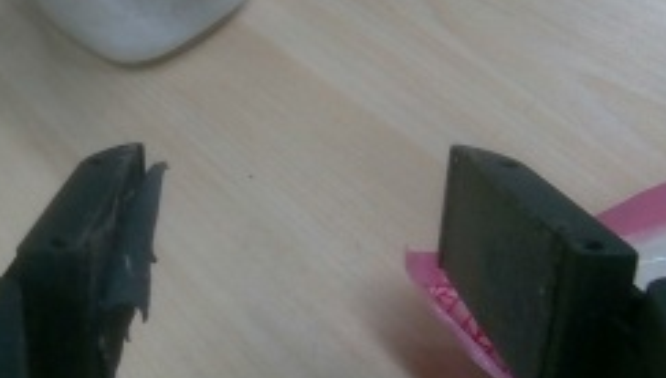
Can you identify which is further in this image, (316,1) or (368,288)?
(316,1)

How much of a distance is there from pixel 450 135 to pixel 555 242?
125 millimetres

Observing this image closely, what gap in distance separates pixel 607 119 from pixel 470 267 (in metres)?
0.134

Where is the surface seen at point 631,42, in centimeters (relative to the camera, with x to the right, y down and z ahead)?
(10.7, -5.4, 23.1)

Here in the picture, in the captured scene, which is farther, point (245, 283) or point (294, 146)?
point (294, 146)

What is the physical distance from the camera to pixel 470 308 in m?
0.099

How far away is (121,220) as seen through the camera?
8.2cm

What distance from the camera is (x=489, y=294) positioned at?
0.305 ft

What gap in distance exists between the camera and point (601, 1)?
0.242 metres

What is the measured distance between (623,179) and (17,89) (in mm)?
200

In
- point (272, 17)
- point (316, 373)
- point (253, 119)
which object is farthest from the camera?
point (272, 17)

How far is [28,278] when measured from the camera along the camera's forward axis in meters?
0.064

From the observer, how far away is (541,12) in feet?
0.774

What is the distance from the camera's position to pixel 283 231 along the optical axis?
0.175m

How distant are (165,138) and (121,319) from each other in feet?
0.393

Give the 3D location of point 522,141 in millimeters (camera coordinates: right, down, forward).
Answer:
(59, -16, 201)

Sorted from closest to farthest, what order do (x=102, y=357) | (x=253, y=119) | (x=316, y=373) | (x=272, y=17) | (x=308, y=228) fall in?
1. (x=102, y=357)
2. (x=316, y=373)
3. (x=308, y=228)
4. (x=253, y=119)
5. (x=272, y=17)

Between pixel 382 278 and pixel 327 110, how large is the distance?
61 mm

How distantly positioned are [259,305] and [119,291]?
89 millimetres

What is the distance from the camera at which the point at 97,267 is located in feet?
0.230

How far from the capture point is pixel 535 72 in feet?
0.716

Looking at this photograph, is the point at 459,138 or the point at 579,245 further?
the point at 459,138

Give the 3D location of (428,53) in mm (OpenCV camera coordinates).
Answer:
(34, -49, 219)
